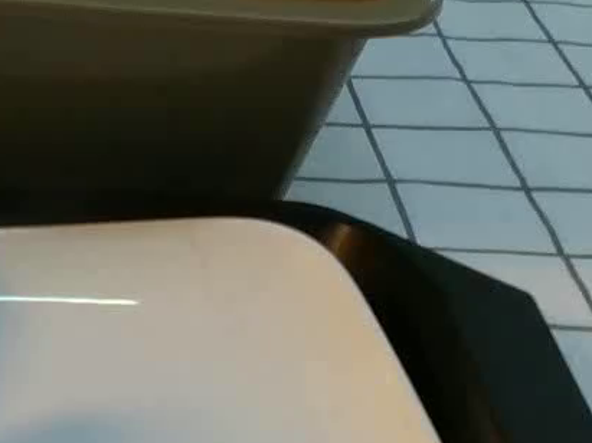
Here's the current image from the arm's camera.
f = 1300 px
- If you measured straight from the surface at (401, 284) to the surface at (563, 42) with a ruler, what would you get, in cm? Reply in plain English.
- Between the surface at (401, 284) and the surface at (563, 42), the distance is 24.7cm.
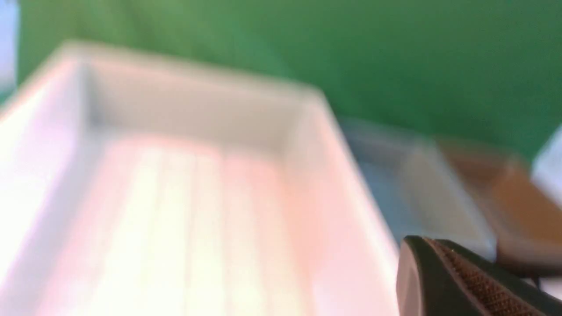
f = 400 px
- If you measured straight from the surface at (52, 299) to the surface at (251, 129) with a ruler, what would you get, in cm? Reply in plain English.
- Between the surface at (52, 299) and the surface at (251, 129), the distance is 37.5cm.
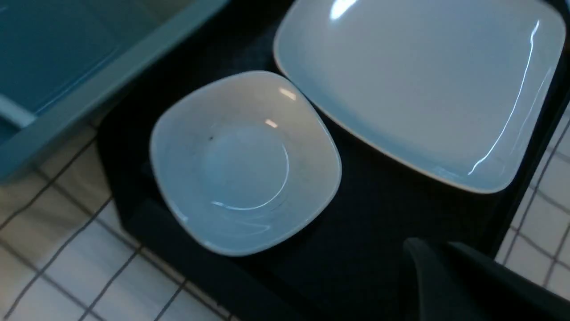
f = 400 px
- If you measured straight from the surface at (309, 115) to the surface at (342, 75) with a ruler, what would you get, in cm? Reply in plain English.
- Between the surface at (309, 115) and the surface at (342, 75), the distance is 6.2cm.
